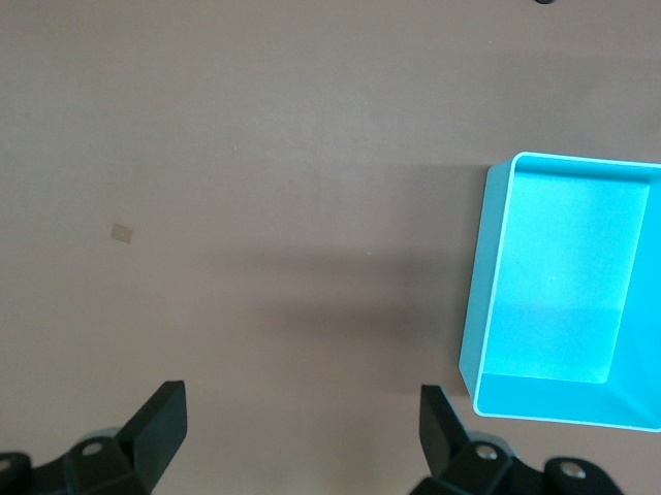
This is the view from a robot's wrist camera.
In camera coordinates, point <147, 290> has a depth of 23 inches.
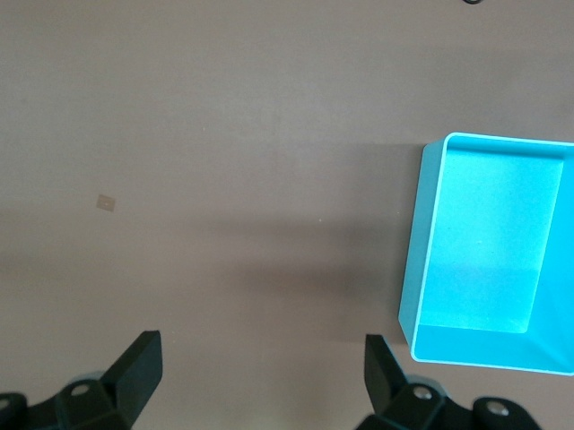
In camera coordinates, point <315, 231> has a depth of 22 inches.
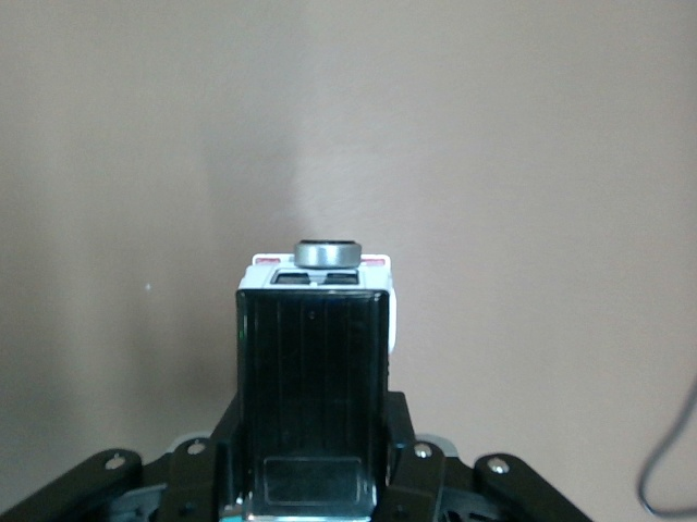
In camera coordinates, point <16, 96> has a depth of 10 inches.
